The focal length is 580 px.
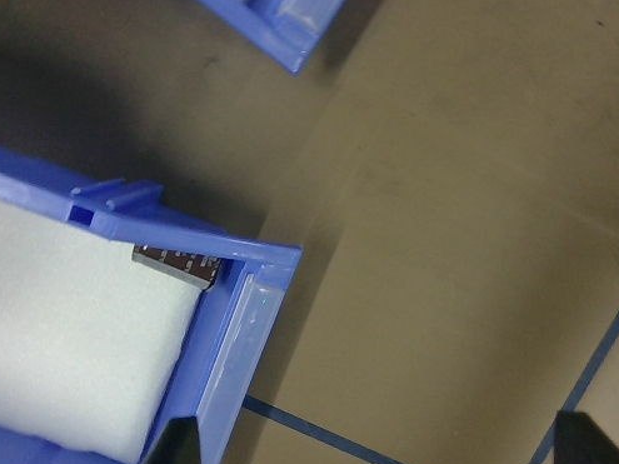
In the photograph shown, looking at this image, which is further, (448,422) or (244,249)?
(448,422)

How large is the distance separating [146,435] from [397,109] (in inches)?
11.35

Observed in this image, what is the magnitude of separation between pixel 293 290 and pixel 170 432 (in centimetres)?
28.7

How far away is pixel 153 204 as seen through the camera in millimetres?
388

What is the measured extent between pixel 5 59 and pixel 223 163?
15.9cm

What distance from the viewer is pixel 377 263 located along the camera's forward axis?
16.62 inches

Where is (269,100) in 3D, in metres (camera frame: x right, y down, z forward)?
(-0.028, -0.091, 0.401)

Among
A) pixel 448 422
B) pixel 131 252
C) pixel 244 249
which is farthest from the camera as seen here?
pixel 448 422

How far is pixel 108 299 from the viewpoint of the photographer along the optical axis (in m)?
0.39

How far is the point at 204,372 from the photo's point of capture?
36.4 centimetres

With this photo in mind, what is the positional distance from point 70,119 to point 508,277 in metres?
0.33

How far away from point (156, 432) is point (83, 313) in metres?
0.10

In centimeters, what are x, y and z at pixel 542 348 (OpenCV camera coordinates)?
(17.7, 8.9, 43.6)

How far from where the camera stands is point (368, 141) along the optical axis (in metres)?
0.41

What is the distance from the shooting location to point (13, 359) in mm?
397

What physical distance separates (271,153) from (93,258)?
0.454 feet

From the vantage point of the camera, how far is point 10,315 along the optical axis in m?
0.39

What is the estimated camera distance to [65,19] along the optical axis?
38.9 cm

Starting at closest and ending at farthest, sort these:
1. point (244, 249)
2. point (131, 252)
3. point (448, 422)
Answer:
1. point (244, 249)
2. point (131, 252)
3. point (448, 422)

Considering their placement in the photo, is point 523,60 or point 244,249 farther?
point 523,60

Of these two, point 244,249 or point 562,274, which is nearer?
point 244,249

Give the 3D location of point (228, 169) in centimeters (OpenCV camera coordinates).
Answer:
(-5.7, -4.4, 40.8)

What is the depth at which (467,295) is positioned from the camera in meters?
0.43
